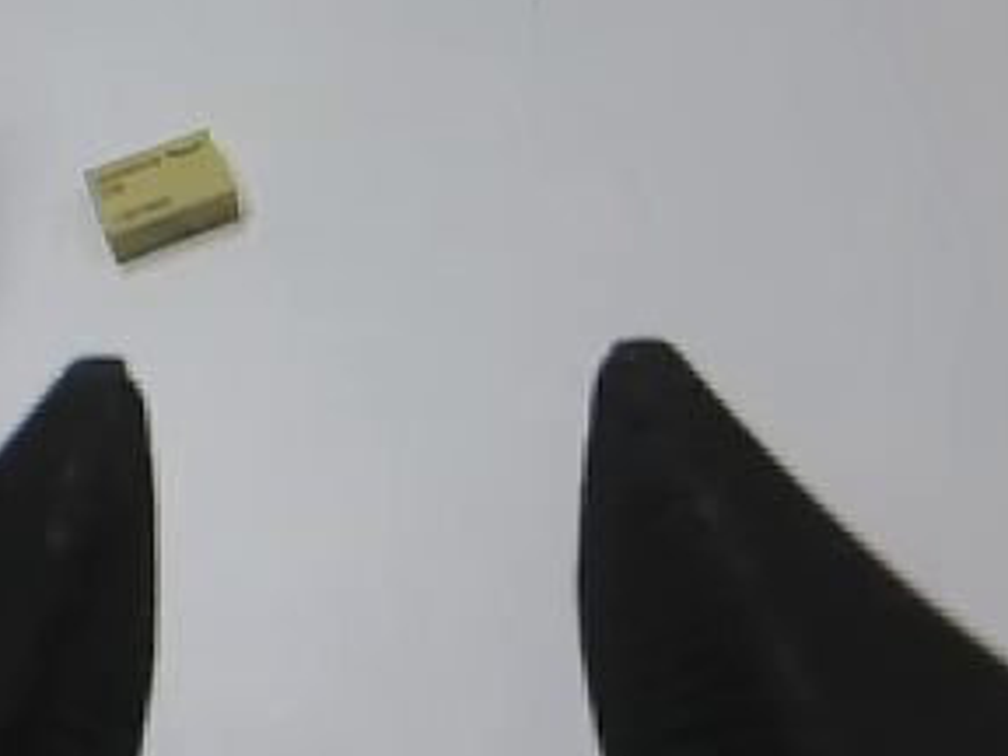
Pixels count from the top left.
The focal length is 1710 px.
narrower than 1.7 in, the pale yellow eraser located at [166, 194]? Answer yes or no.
Yes.
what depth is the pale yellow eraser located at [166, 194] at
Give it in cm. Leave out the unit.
38.9
